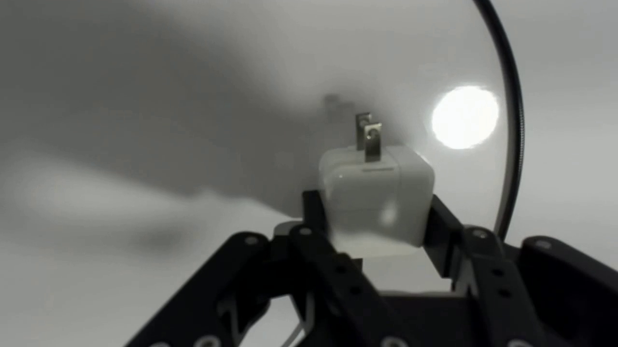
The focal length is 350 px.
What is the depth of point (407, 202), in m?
0.143
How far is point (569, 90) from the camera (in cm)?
16.5
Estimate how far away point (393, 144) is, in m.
0.170
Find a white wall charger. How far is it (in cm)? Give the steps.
Position in the image: (376, 197)
Edge pixels: (319, 185), (433, 185)
Span in the image = 433 − 319 = 114 px
Real span ≈ 4.5 cm
Distance = focal length × real span / span in the image = 350 × 4.5 / 114 = 13.8 cm
